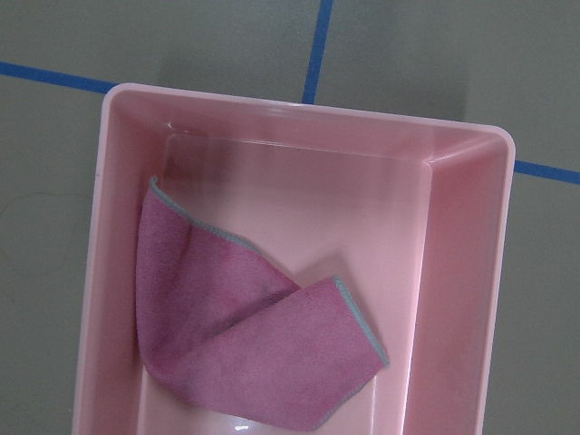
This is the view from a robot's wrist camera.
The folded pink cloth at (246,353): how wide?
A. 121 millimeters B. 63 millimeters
A. 121 millimeters
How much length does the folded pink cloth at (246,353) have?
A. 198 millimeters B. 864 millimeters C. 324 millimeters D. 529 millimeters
A. 198 millimeters
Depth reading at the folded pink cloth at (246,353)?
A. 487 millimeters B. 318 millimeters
B. 318 millimeters
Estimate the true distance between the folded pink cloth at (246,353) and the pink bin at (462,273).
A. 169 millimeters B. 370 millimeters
A. 169 millimeters
